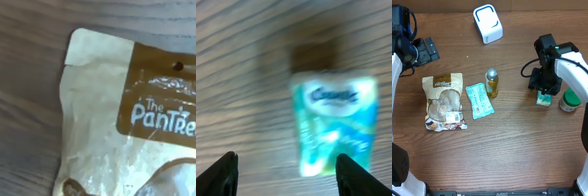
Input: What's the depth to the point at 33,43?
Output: 29.1 centimeters
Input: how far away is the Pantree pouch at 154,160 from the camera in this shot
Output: 26.9 centimeters
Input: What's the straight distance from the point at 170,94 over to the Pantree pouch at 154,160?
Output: 4.6 centimeters
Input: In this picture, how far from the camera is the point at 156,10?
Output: 28.6 centimeters
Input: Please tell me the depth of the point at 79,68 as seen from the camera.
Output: 27.8 centimeters
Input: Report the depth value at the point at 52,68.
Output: 29.4 centimeters
